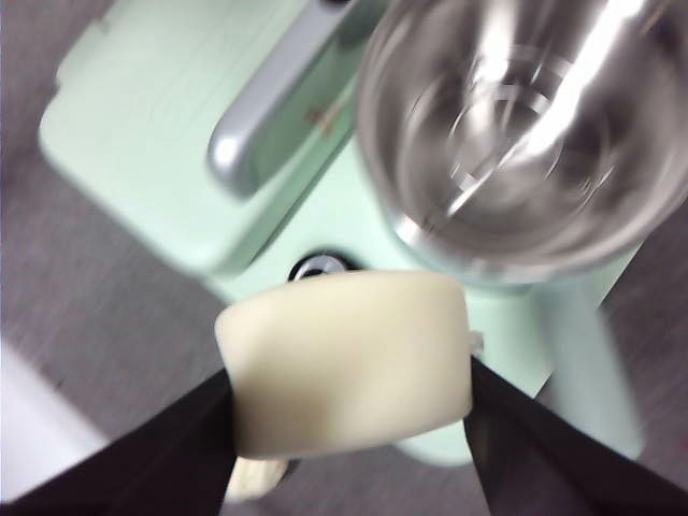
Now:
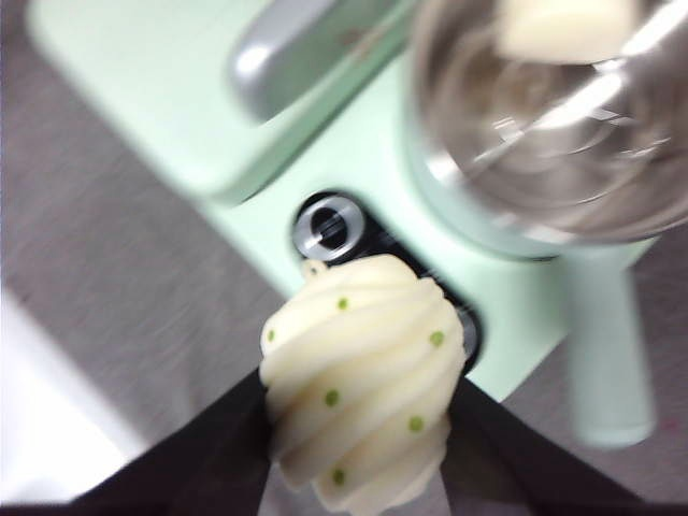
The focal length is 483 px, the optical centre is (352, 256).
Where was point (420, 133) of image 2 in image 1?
[377, 195]
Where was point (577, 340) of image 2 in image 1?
[558, 367]
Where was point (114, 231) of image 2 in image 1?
[133, 311]
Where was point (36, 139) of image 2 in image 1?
[58, 237]
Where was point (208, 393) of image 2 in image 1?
hidden
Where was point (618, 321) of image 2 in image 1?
[593, 345]
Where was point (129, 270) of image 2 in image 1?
[150, 346]
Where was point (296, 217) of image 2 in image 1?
[289, 279]
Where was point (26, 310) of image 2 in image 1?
[61, 394]
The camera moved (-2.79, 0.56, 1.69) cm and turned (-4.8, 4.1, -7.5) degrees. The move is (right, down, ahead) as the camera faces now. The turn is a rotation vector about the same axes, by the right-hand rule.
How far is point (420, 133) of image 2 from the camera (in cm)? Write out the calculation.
In image 1: (377, 195)
Lens distortion: small
With the camera's turn undone = (377, 195) rotated by (4.8, -4.1, 7.5) degrees = (353, 155)
Shift in x = 353 - 420 = -67 px
Pixels from centre = 353 - 352 = 1 px
Depth = (focal length × move right - pixels from centre × move ahead) / shift = (483 × (-2.79) - 1 × 1.69) / (-67) = (-1347.57 - 1.69) / (-67) = -1349.26 / (-67) = 20.1 cm
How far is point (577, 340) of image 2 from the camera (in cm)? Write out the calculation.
In image 1: (558, 367)
Lens distortion: small
With the camera's turn undone = (558, 367) rotated by (4.8, -4.1, 7.5) degrees = (502, 345)
Shift in x = 502 - 577 = -75 px
Pixels from centre = 502 - 352 = 150 px
Depth = (focal length × move right - pixels from centre × move ahead) / shift = (483 × (-2.79) - 150 × 1.69) / (-75) = (-1347.57 - 253.5) / (-75) = -1601.07 / (-75) = 21.3 cm
